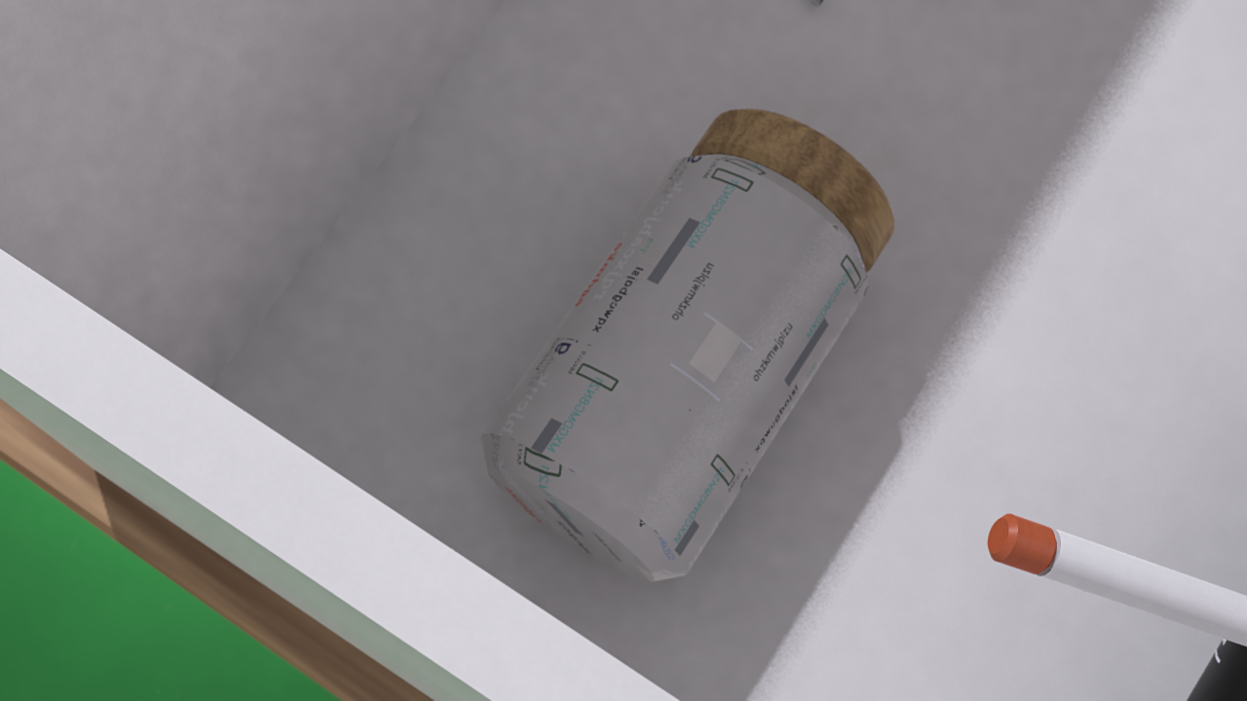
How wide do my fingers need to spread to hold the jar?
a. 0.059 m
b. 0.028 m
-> a
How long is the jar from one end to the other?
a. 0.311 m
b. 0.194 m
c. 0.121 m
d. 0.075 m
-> c
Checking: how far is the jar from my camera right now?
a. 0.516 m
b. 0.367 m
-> b
